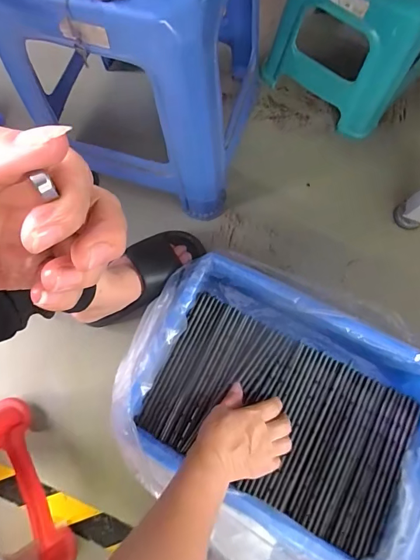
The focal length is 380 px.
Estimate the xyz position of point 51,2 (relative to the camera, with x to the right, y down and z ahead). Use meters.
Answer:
(-0.166, -0.292, 0.352)

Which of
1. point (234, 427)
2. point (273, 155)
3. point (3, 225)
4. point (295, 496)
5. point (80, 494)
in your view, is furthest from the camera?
point (273, 155)

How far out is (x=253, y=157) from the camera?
788 millimetres

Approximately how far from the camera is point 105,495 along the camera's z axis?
0.664 m

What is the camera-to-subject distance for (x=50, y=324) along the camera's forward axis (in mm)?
699

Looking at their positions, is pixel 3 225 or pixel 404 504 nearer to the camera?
pixel 3 225

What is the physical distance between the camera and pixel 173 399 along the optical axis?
2.017 feet

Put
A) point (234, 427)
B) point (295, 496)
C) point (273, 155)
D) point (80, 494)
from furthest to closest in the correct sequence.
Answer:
point (273, 155)
point (80, 494)
point (295, 496)
point (234, 427)

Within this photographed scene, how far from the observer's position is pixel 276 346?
626 mm

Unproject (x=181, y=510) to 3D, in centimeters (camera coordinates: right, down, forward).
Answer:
(-2.8, 21.2, 38.8)

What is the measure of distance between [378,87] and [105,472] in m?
0.819

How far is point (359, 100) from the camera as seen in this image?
68.6 cm

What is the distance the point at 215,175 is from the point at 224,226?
0.142 m

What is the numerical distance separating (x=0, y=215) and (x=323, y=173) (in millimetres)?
707

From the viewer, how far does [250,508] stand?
563 millimetres

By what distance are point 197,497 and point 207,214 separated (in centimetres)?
48.8

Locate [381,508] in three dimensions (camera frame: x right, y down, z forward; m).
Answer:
(0.234, 0.307, 0.578)

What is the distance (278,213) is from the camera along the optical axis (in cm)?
76.2

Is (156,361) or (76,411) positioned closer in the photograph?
(156,361)

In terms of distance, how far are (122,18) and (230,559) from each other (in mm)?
645

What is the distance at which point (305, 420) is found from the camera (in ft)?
1.995

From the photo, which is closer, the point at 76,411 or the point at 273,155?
the point at 76,411

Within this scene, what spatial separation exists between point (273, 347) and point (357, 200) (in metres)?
0.348
